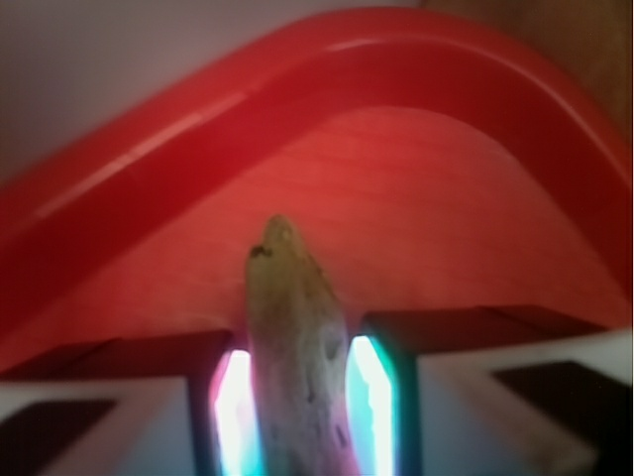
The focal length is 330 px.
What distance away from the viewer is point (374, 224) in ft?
0.25

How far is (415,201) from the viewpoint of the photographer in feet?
0.26

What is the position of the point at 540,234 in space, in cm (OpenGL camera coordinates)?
(5.9, 0.2, -7.7)

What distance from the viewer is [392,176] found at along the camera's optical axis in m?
0.08

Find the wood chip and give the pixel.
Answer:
(297,347)

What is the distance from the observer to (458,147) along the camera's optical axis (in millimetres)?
80

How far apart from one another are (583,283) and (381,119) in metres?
0.07

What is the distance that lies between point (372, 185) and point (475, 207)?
0.03m

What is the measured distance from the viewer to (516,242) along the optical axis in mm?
77

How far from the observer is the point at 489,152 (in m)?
0.08

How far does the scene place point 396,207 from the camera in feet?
0.26

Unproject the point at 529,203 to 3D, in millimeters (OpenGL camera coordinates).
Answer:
(57, 10, -78)

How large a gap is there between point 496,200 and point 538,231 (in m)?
0.01

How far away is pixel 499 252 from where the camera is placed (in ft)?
0.25
